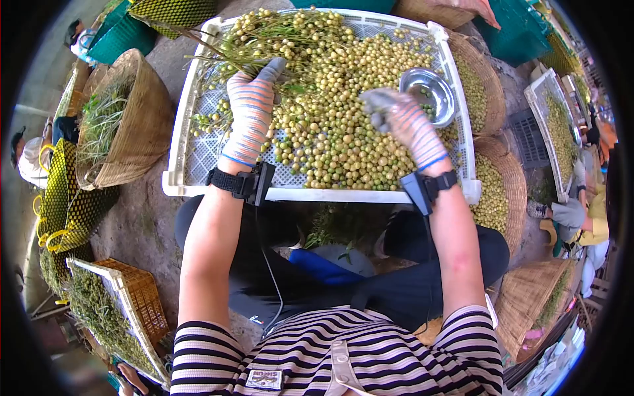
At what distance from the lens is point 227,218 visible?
0.813 feet

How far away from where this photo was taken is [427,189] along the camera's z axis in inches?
10.57

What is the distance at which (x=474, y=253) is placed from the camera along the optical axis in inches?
9.29

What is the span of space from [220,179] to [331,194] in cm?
24.0

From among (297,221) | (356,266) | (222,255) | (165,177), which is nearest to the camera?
(222,255)

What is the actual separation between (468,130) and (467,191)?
0.562 feet

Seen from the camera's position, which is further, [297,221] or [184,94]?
[297,221]

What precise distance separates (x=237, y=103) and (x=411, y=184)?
0.268 metres

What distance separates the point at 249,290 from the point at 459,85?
75.4 centimetres

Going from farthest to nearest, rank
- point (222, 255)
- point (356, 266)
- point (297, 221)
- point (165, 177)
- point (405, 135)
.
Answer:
point (297, 221)
point (356, 266)
point (165, 177)
point (405, 135)
point (222, 255)

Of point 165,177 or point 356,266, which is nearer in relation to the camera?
point 165,177

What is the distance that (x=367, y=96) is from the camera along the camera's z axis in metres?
0.323

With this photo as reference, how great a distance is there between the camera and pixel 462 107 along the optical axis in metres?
0.423

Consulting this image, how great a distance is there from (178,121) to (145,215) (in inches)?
25.60

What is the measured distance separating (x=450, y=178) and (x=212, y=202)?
0.340 m

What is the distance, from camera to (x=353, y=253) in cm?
57.3

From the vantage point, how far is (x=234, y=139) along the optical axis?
0.766 ft

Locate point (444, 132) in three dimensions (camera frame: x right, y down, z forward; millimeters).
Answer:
(354, -167, 451)

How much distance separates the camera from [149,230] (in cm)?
74.5

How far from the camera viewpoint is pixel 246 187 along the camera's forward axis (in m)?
0.255

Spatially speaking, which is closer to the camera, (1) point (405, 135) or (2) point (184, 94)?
(1) point (405, 135)

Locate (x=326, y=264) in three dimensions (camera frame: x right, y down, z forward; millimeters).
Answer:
(34, 188, 522)

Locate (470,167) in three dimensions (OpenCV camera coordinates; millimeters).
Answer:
(419, -72, 421)
